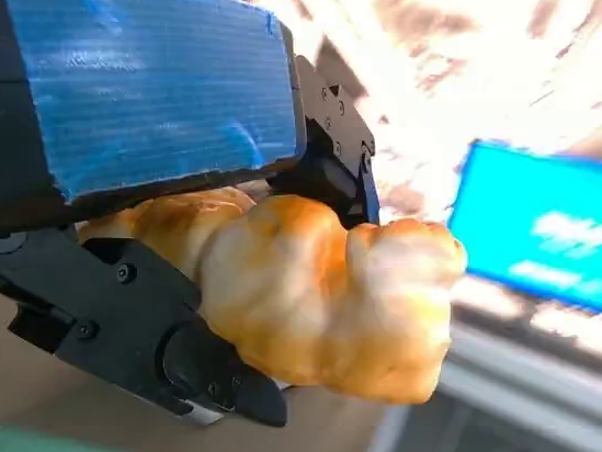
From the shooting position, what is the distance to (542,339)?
1119 mm

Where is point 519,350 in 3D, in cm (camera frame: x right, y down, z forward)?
(51.2, 29.2, 99.9)

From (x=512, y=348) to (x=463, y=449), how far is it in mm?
364

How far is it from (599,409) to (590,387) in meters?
0.048

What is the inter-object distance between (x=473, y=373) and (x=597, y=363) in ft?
1.107

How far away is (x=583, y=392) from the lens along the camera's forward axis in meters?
0.914

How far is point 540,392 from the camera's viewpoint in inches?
37.22

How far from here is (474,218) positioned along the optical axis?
1.132 metres

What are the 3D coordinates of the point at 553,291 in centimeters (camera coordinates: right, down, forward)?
(63.2, 16.4, 106.9)

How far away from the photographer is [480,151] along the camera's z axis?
1.134m

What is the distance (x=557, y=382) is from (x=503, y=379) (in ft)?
0.354

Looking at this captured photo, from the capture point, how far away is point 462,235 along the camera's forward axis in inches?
45.00

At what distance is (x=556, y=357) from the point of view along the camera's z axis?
1.028m

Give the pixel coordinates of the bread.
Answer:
(311, 300)

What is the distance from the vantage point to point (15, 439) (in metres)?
0.343
